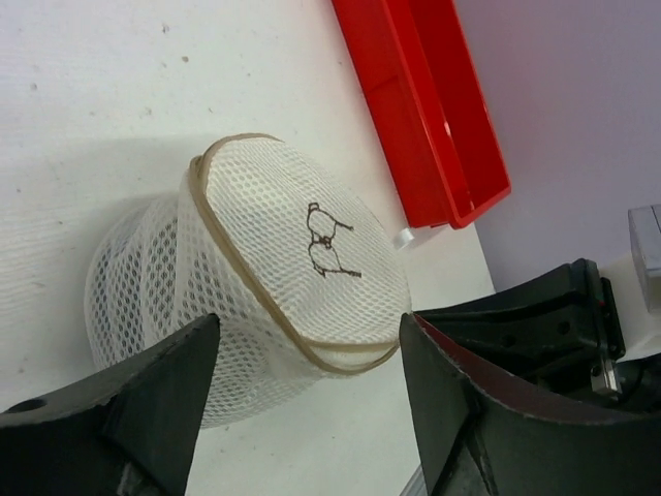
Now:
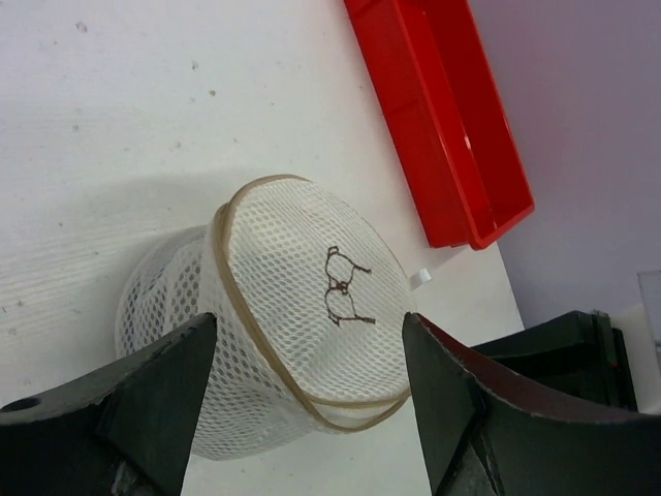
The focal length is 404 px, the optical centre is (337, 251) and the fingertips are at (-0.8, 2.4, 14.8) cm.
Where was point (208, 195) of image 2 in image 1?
[181, 165]
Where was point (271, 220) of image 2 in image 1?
[248, 172]
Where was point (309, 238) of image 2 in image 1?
[288, 193]
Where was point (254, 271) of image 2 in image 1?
[235, 221]
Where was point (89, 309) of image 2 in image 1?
[54, 282]
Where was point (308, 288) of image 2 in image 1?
[291, 241]
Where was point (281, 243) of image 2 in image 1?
[260, 196]
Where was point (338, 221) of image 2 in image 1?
[316, 180]
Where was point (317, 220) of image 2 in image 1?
[295, 178]
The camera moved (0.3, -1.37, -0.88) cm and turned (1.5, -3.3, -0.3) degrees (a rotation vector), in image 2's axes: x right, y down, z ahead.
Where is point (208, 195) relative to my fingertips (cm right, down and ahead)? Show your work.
In image 1: (181, 165)
Lens distortion: small
With the camera's turn undone = (181, 165) rotated by (-1.5, 3.3, 0.3) degrees = (208, 177)
Shift in y = 177 - 195 = -18 px
Pixels from centre = 177 - 251 = -74 px
Depth = (focal length × move down - pixels from centre × move ahead) / shift = (404 × (-1.37) - (-74) × (-0.88)) / (-18) = (-553.48 - 65.12) / (-18) = -618.6 / (-18) = 34.4 cm
Right of the camera = (x - centre x) × depth / focal length = (208 - 337) × 34.4 / 404 = -11.0 cm
Down from the camera = (y - centre y) × depth / focal length = (195 - 251) × 34.4 / 404 = -4.8 cm
Offset = (right, down, depth) - fingertips = (-11.0, -4.8, 34.4) - (-0.8, 2.4, 14.8) = (-10.2, -7.2, 19.6) cm
If I closed now, would that point be between the fingertips? no
